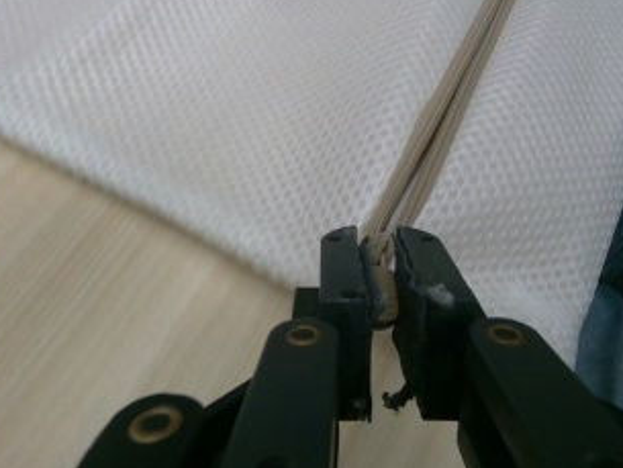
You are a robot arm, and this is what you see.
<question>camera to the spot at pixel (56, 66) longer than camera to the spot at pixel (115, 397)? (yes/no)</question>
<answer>Yes.</answer>
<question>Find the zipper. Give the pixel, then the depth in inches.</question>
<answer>(440, 119), 6.8 inches</answer>
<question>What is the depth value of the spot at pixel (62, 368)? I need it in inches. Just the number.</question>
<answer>5.3</answer>
